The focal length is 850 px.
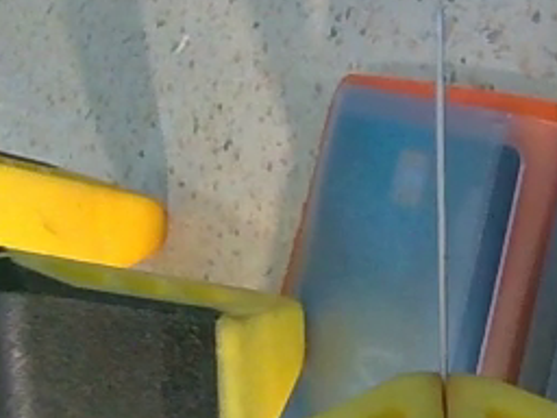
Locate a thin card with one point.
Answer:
(442,77)

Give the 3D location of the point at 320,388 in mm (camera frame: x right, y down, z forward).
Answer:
(9, 35, 176)

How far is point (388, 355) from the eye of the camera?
0.525 feet

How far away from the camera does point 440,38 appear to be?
181 millimetres

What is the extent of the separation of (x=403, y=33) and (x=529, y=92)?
1.65 inches

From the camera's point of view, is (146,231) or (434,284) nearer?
(434,284)

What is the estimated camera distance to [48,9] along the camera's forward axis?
38.6 centimetres

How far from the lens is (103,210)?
0.859 feet

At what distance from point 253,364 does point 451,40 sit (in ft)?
0.257

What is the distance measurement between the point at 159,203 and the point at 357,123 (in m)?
0.111

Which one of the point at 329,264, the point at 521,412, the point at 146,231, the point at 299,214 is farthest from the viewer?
the point at 146,231

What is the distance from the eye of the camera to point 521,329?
14.0 centimetres

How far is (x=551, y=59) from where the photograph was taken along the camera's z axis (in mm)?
156

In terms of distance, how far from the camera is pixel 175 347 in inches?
5.86

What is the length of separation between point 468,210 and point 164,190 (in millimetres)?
144

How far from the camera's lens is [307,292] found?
182mm

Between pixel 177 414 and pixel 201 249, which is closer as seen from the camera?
pixel 177 414

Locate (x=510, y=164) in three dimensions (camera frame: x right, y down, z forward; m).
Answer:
(0.040, -0.008, 0.144)
